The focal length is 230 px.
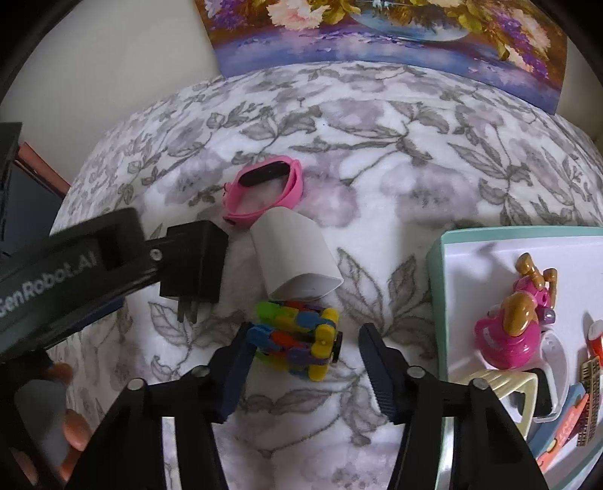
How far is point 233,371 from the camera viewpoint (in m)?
0.08

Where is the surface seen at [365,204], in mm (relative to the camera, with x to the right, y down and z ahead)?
(40, -41, 150)

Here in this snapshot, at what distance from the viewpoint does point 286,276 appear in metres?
0.10

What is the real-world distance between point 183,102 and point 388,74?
1.084 ft

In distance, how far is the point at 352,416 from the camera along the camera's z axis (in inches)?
4.34

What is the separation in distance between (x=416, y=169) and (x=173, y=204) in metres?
0.21

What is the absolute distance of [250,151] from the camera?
193 millimetres

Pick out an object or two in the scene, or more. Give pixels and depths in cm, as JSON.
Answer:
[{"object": "multicoloured plastic block toy", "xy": [297, 335], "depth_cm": 10.7}, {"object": "mint-rimmed tray", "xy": [437, 264], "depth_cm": 10.8}]

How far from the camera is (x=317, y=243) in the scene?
0.12 m

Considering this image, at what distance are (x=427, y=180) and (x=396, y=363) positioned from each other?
0.430 ft

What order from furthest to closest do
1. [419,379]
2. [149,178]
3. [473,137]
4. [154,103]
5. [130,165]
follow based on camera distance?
[154,103] → [130,165] → [149,178] → [473,137] → [419,379]

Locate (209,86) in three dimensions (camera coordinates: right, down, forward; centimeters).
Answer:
(-16.7, -31.1, 28.9)

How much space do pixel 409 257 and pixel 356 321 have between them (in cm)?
5.1

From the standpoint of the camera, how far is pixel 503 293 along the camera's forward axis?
0.11 metres

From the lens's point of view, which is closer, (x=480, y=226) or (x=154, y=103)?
(x=480, y=226)

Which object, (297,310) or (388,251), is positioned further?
(388,251)

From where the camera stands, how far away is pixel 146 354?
148 mm

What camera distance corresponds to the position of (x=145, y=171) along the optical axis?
0.763 ft
